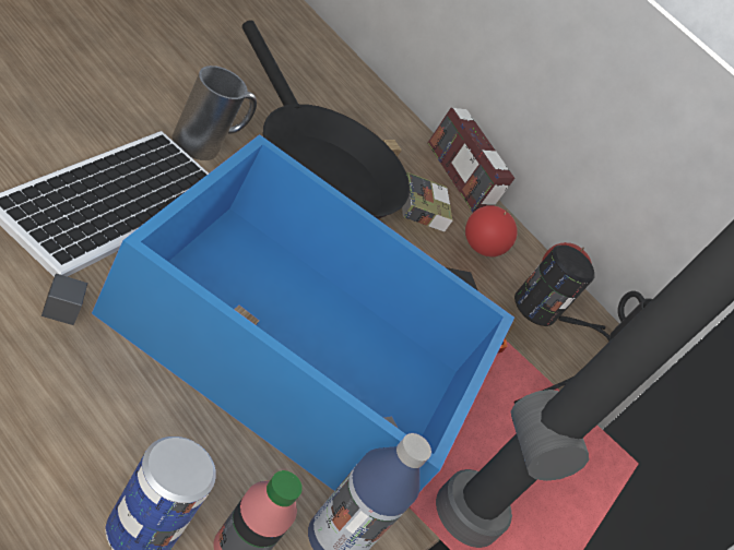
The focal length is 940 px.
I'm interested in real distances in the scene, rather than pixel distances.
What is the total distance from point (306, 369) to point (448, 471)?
268 millimetres

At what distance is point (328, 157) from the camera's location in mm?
1447

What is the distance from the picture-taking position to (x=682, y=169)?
1.46 m

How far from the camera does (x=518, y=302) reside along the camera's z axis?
1.42 m

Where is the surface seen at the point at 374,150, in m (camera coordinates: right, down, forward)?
(0.011, -0.197, 1.475)

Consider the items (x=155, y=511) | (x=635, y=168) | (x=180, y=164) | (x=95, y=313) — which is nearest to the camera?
(x=155, y=511)

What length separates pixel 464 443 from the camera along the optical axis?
3.827ft

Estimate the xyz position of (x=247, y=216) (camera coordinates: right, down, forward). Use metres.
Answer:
(-0.160, -0.078, 1.253)

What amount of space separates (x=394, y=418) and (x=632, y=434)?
1.46m

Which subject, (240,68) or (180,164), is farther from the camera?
(240,68)

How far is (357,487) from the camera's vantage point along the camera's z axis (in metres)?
0.90

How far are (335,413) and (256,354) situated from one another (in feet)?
0.34

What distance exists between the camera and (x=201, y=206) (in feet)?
3.64

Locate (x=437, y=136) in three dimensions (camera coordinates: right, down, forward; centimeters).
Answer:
(12.1, -23.7, 160.9)

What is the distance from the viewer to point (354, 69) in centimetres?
168.9

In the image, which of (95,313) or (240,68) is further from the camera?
(240,68)

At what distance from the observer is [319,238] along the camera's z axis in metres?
1.23

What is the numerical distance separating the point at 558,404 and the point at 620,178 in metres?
0.69

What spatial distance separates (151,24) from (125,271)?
0.64 metres

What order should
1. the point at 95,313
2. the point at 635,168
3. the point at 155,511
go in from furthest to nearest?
the point at 635,168
the point at 95,313
the point at 155,511

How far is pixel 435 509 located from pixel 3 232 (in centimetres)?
58.1

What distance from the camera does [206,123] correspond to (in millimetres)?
1264
